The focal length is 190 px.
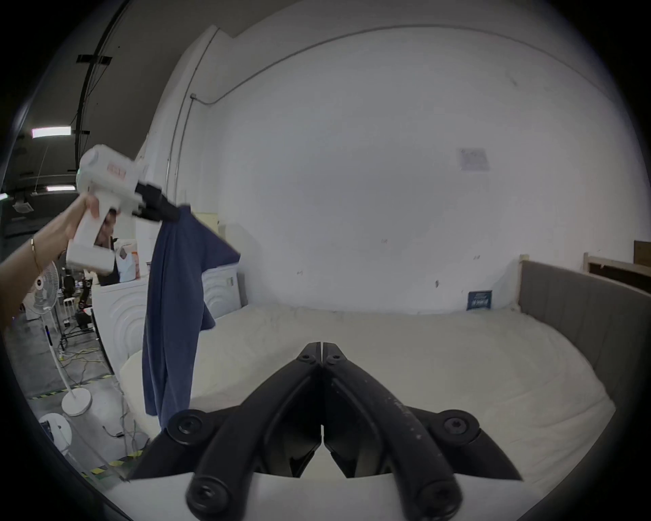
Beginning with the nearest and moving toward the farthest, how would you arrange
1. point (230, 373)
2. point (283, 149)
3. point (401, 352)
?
point (230, 373) → point (401, 352) → point (283, 149)

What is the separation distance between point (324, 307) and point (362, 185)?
90.9cm

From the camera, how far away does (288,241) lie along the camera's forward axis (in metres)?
1.489

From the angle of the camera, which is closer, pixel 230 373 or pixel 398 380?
pixel 398 380

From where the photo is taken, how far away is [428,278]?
3.634 ft

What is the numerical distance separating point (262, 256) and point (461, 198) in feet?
5.166

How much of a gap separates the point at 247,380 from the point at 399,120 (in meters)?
1.681

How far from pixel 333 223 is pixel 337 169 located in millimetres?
396

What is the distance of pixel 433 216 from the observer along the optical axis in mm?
1061

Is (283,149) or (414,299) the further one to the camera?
(283,149)

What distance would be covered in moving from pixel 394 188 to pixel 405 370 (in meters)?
1.037

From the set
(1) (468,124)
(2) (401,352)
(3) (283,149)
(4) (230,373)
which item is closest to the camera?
(4) (230,373)

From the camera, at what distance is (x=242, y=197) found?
5.458 ft

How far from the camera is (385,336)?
848 mm

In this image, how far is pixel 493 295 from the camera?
36.54 inches

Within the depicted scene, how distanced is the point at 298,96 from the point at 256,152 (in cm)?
66.2

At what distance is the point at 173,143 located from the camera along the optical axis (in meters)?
1.539

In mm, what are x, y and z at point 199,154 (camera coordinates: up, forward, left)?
(1379, 1905, 1634)

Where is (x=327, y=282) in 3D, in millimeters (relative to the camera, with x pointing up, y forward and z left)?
(-156, 1387, -10)

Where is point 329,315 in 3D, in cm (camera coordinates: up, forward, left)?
(-34.8, 120.6, -2.4)

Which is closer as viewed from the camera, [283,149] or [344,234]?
[344,234]

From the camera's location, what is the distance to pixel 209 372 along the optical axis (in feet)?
1.883

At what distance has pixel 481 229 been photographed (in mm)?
939
